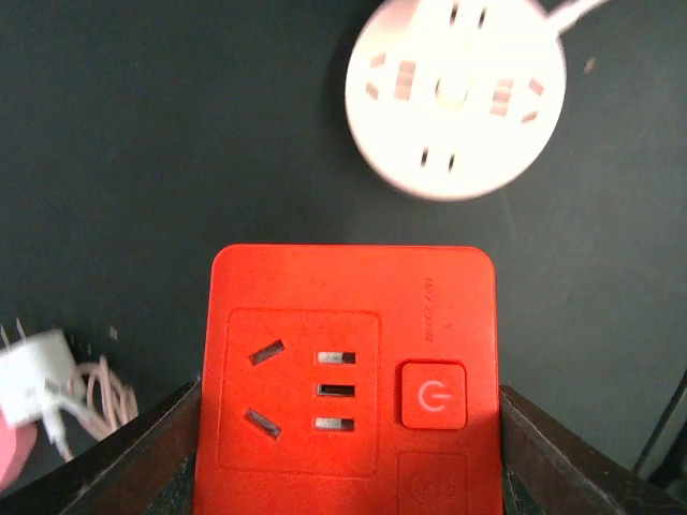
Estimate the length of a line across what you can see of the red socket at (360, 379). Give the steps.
Actual span: about 5.8 cm
Opposite edges: (202, 379), (498, 379)
Span in the image = 498 - 202 = 296 px
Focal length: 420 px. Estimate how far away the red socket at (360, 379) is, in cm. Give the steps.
Distance from the camera = focal length * actual span / span in the image = 420 * 5.8 / 296 = 8.2 cm
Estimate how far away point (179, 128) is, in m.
0.24
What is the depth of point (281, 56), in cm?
23.0
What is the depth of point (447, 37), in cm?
19.2
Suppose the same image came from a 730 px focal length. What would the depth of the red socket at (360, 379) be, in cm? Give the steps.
Distance from the camera = focal length * actual span / span in the image = 730 * 5.8 / 296 = 14.3 cm
